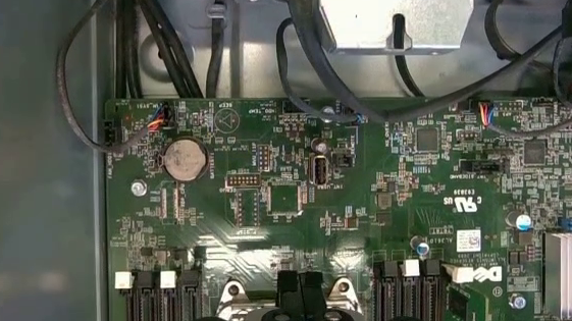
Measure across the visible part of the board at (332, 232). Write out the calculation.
Physical size ≈ 22.6 cm
Endpoints: (107, 229), (544, 236)
Size in pixels = √((544 - 107)² + (236 - 229)²) = 437 px
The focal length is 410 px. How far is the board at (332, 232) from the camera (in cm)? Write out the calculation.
Distance = focal length · physical size / size in pixels = 410 · 22.6 / 437 = 21.2 cm
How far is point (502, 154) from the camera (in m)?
0.209
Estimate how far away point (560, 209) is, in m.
0.212
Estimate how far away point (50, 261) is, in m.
0.152
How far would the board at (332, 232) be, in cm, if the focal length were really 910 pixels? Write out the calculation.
Distance = focal length · physical size / size in pixels = 910 · 22.6 / 437 = 47.1 cm
